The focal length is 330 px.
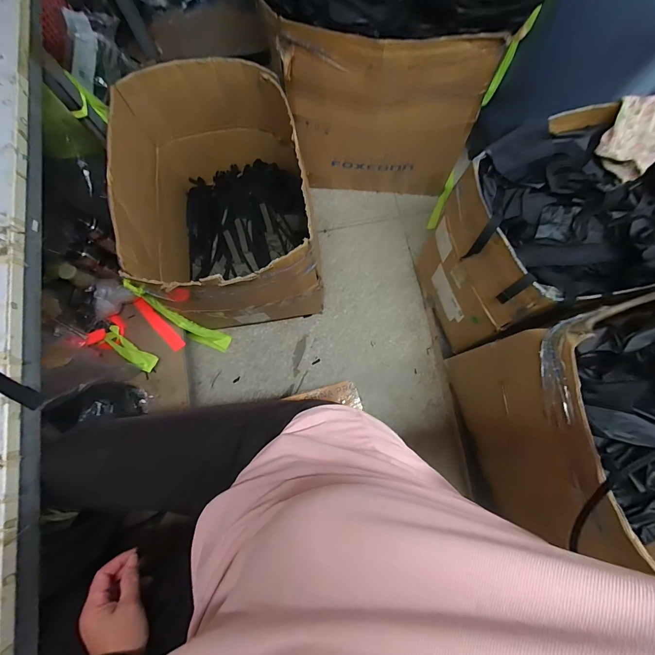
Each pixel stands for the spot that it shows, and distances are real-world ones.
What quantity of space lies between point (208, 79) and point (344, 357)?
904 mm

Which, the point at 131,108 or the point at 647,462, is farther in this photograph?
the point at 131,108

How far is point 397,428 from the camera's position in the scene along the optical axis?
43.05 inches

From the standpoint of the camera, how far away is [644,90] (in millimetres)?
667

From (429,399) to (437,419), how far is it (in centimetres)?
7.0

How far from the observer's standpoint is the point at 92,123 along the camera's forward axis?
2.479ft

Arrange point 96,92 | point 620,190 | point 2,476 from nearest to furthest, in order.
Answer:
point 2,476 < point 620,190 < point 96,92

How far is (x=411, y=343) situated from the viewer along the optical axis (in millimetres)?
1164

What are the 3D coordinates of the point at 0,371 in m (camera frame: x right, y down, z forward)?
(-0.418, 0.056, 0.418)

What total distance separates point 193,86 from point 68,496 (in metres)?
0.982

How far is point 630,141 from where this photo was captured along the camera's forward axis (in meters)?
0.695

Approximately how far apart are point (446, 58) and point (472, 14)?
0.290ft

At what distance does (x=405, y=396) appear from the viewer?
1124 mm

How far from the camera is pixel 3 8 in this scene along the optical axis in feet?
1.891

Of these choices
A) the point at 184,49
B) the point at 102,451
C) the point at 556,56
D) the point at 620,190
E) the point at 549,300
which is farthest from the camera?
the point at 184,49

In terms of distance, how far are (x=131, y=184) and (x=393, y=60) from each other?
2.347 ft

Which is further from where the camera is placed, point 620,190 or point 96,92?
point 96,92

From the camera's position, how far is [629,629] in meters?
0.110

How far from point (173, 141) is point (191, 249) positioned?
1.119 ft

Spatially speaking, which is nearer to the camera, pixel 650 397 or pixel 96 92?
pixel 650 397

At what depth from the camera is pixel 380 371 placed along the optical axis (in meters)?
1.146

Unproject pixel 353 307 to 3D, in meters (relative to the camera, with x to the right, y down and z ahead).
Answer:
(0.094, -0.074, 1.199)

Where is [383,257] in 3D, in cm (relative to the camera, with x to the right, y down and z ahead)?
(21.1, -26.6, 123.8)
